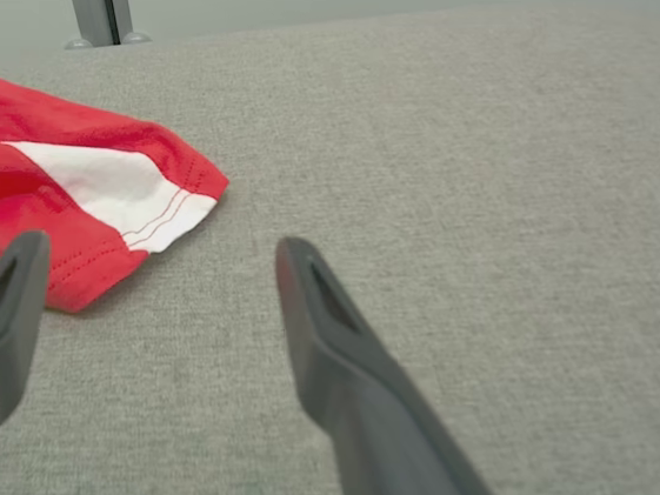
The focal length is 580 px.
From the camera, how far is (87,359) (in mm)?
179

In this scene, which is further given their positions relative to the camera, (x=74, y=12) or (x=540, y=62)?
(x=74, y=12)

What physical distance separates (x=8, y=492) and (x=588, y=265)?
0.675 ft

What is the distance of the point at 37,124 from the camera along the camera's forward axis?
0.718 ft

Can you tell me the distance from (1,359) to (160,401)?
0.349 ft

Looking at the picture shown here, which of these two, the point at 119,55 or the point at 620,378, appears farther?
the point at 119,55

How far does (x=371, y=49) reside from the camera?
35.6 cm

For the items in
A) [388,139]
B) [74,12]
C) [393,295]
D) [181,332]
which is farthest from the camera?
[74,12]

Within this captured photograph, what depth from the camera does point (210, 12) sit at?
2.064 feet

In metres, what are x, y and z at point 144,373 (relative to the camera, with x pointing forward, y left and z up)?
(0.179, 0.059, -0.041)

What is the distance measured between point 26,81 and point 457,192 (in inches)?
9.89

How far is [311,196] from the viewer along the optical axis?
9.61 inches

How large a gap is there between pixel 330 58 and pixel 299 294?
10.88 inches

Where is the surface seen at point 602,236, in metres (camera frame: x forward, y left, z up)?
(0.242, -0.097, 0.005)

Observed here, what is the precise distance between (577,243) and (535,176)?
1.55 inches

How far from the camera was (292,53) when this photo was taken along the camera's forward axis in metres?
0.351

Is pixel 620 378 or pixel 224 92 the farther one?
pixel 224 92

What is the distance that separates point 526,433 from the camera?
7.20 inches

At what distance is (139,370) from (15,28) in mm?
585

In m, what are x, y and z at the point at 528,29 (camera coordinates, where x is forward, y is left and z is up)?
(0.380, -0.116, 0.132)

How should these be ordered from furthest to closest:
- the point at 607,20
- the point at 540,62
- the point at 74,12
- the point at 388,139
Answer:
the point at 74,12, the point at 607,20, the point at 540,62, the point at 388,139

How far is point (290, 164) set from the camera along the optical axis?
260 millimetres

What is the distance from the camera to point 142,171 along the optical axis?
8.55 inches
